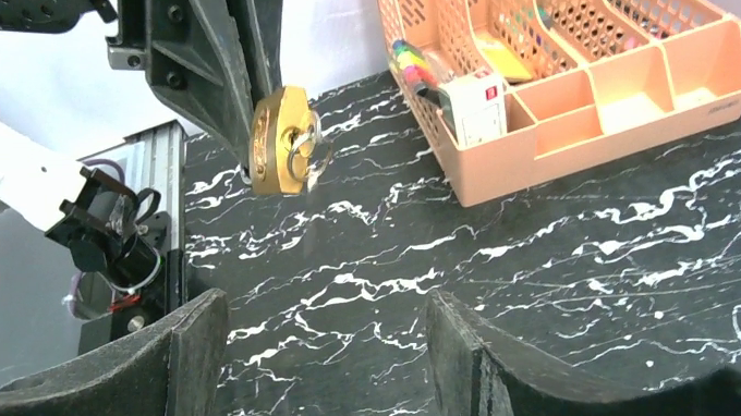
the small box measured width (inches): 2.4
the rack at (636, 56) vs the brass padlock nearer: brass padlock
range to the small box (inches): 18.0
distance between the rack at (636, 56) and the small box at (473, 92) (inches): 7.9
